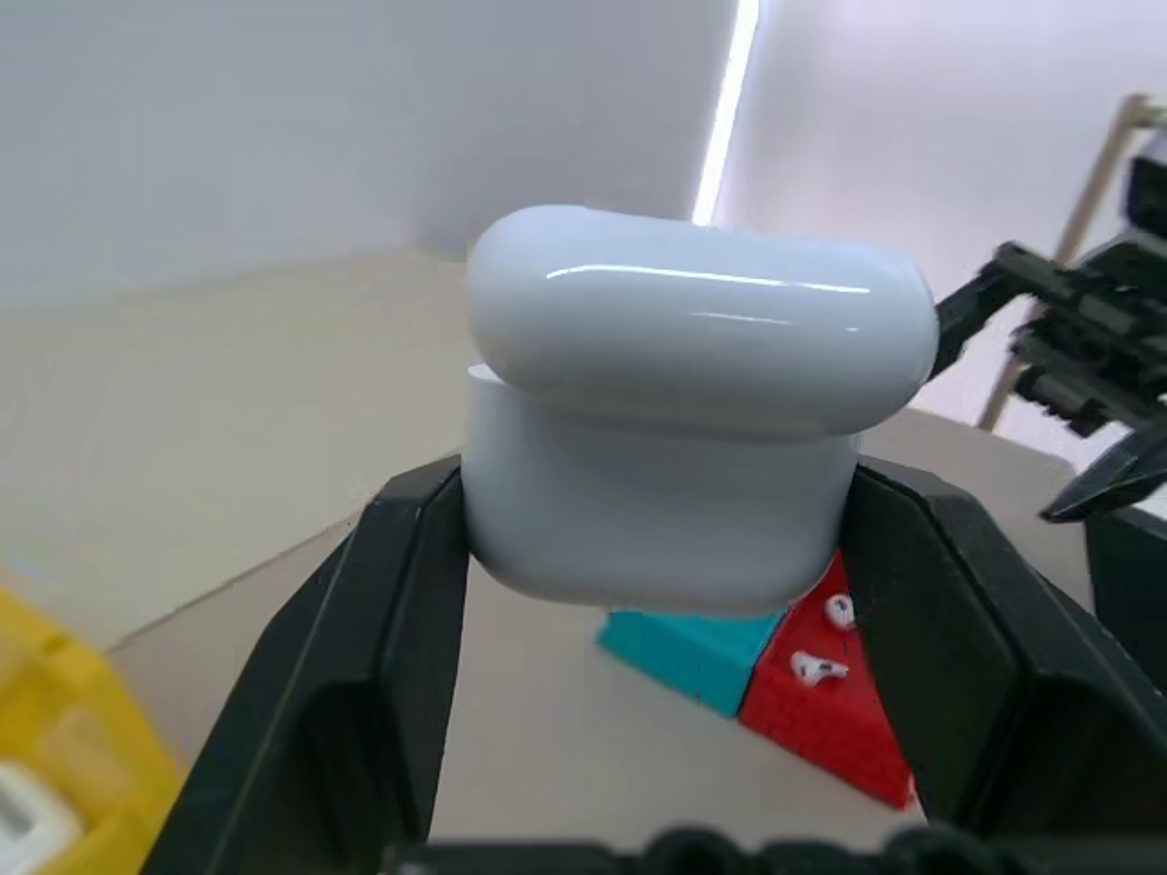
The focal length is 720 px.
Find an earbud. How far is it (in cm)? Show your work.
Pixel: (808, 666)
Endpoints: (791, 663), (834, 677)
Size in the image = √((834 - 791)² + (677 - 663)²) = 45 px
Real size ≈ 1.8 cm
Distance from the camera = focal length · real size / size in the image = 720 · 1.8 / 45 = 28.8 cm
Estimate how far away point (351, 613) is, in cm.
6.4
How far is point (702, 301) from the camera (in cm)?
7.1
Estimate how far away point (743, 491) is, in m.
0.086
